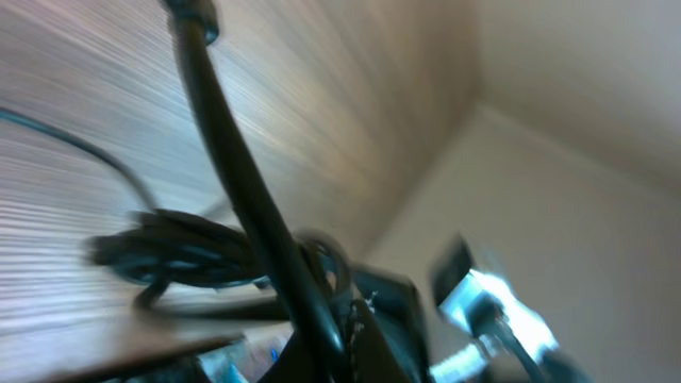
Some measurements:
1. How far from the camera would you say point [68, 283] is? Report lengths in mm.
318
2. How far from the camera would you say point [540, 138] is? Report lengths in mm.
859
3. How far from the camera would you say point [229, 83] is? Report lengths in mm.
323
4. How far from the camera would you say point [636, 261] is? Report lengths in mm.
738
